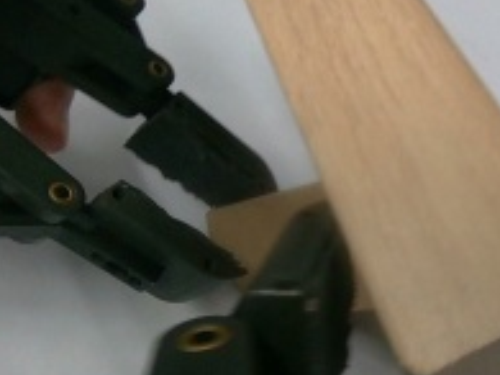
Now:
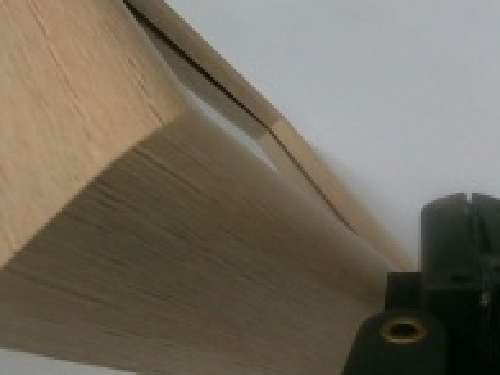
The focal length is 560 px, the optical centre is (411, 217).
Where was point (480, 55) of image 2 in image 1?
out of view
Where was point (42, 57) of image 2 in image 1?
[479, 156]
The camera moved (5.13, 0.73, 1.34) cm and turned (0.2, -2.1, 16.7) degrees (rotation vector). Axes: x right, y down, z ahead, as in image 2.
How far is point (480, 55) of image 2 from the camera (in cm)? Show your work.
In image 1: out of view, so can't triangulate
Depth ≈ 25.4 cm
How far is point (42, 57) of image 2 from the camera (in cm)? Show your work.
In image 1: (479, 156)
Lens distortion: small
With the camera's turn undone = (479, 156) rotated by (-0.2, 2.1, -16.7) degrees = (479, 138)
Shift in x = 479 - 42 = 437 px
Pixels from centre = 479 - 411 = 68 px
Depth = (focal length · move right - pixels from centre · move ahead) / shift = (560 · 5.13 - 68 · 1.34) / 437 = (2872.8 - 91.12) / 437 = 2781.68 / 437 = 6.4 cm
